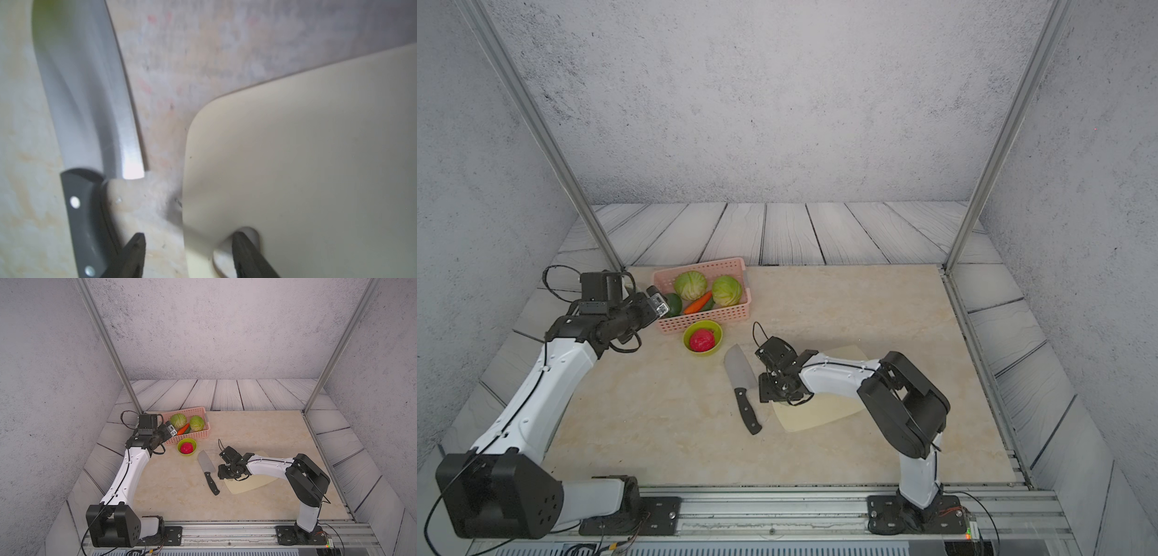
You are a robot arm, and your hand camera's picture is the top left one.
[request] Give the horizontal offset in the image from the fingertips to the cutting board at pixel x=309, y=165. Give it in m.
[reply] 0.056m to the right
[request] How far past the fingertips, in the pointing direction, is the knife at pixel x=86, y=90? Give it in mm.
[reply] about 49mm
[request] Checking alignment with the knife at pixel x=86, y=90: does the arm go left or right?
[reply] left
